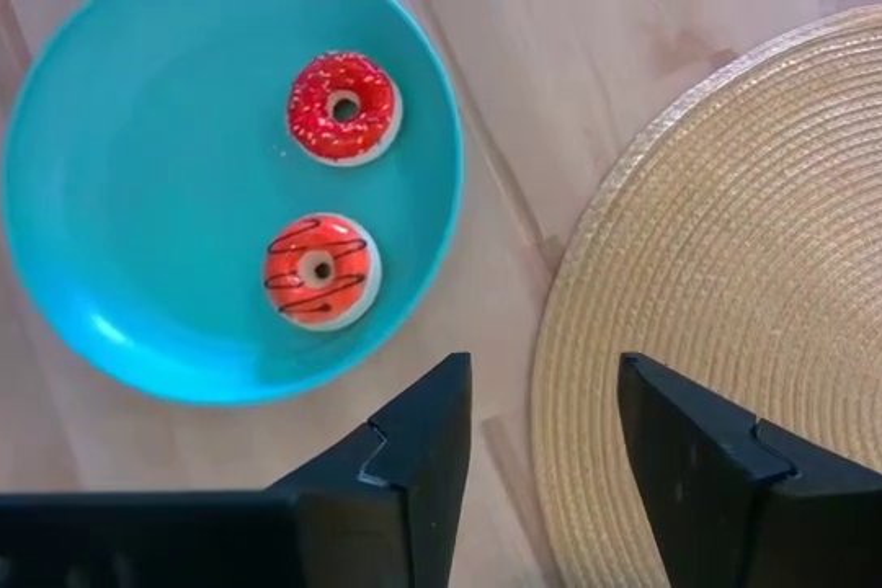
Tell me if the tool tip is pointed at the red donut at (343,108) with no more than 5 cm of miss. no
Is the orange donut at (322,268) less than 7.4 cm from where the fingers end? no
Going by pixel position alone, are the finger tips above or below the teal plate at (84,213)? below
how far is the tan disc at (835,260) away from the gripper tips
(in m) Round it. 0.19 m
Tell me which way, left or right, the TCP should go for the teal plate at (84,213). left
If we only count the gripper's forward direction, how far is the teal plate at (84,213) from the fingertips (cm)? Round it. 14 cm
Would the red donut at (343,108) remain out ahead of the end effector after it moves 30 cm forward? no
